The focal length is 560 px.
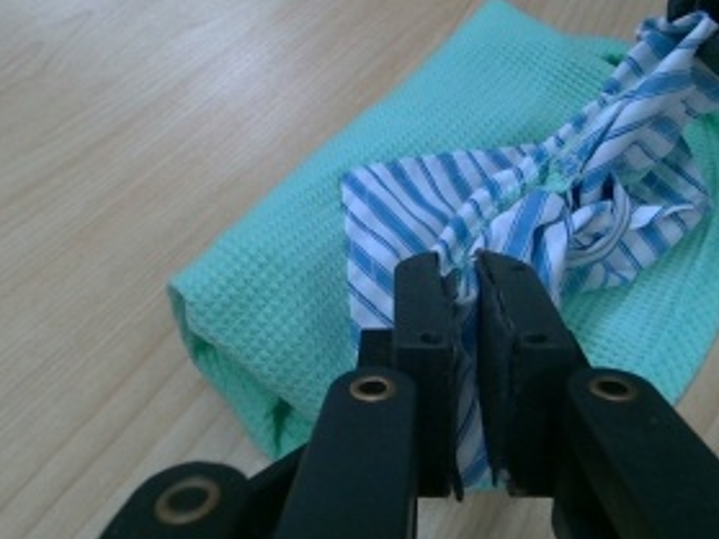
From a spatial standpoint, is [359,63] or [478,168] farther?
[359,63]

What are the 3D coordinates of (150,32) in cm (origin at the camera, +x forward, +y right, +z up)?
(24.9, -9.0, 10.3)

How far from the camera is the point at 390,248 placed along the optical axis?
143mm

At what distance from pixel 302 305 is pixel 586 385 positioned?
82 mm

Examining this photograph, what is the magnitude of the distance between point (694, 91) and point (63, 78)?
0.766 feet

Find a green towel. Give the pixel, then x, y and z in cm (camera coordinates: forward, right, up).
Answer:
(282, 295), at (14.3, -1.9, -0.7)

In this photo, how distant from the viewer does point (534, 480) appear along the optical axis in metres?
0.08

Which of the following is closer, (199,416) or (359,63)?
(199,416)

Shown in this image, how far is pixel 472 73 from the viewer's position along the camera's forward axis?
0.19 meters

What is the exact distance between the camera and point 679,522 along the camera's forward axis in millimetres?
48

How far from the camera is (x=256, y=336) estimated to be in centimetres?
14.0

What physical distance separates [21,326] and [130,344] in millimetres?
37

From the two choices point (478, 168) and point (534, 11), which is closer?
point (478, 168)

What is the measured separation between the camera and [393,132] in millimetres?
176

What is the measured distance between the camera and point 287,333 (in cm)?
13.8

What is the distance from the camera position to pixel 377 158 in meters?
0.17

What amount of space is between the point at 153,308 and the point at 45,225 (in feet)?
0.19

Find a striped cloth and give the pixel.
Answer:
[552, 202]

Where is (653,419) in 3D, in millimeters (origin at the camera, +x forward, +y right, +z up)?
(61, 33, -17)
